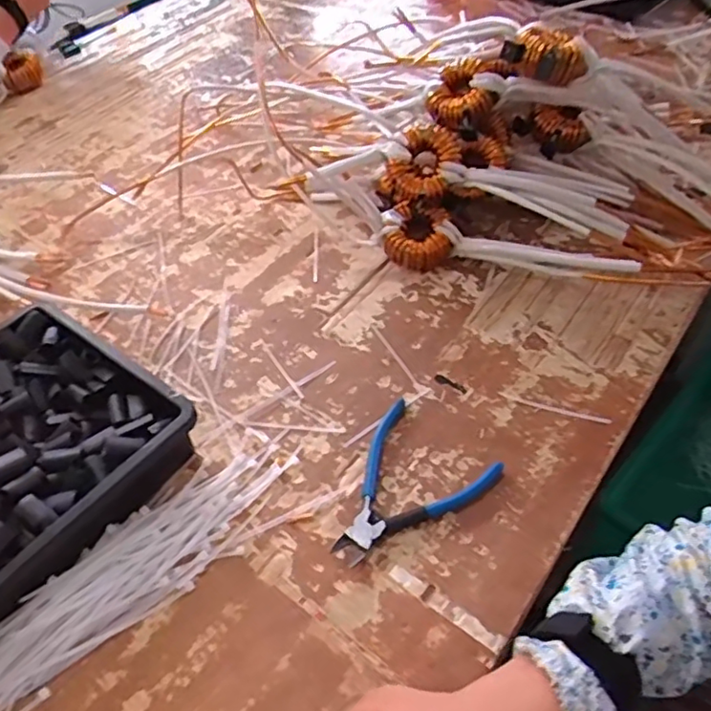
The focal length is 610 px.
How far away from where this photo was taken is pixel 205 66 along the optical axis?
3.418 feet

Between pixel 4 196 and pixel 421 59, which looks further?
pixel 4 196

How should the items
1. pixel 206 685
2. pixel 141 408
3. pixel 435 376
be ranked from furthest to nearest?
pixel 435 376, pixel 141 408, pixel 206 685

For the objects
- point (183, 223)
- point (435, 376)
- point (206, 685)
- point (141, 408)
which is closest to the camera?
point (206, 685)

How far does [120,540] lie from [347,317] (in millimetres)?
302

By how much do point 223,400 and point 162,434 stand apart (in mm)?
99

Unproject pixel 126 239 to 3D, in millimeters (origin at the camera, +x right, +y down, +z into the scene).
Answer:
(-285, -145, 756)

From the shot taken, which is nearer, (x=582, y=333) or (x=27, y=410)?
(x=27, y=410)

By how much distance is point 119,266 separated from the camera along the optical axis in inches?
28.61

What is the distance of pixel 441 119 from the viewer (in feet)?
2.185

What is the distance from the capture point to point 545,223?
666 mm

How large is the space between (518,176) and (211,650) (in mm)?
529

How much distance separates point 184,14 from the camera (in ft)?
3.914

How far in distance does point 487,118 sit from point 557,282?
20.3 centimetres

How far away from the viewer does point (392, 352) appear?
0.600 meters

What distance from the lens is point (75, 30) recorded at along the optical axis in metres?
1.070

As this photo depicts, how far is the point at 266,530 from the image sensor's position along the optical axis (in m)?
0.489

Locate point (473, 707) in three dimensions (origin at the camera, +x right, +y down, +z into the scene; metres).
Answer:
(0.065, 0.195, 0.335)

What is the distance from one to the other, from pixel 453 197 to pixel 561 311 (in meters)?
0.177

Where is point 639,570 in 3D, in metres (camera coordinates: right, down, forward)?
(0.177, 0.134, 0.379)

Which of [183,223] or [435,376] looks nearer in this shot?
[435,376]

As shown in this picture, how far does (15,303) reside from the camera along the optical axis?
0.692 metres

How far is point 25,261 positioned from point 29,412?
0.876ft
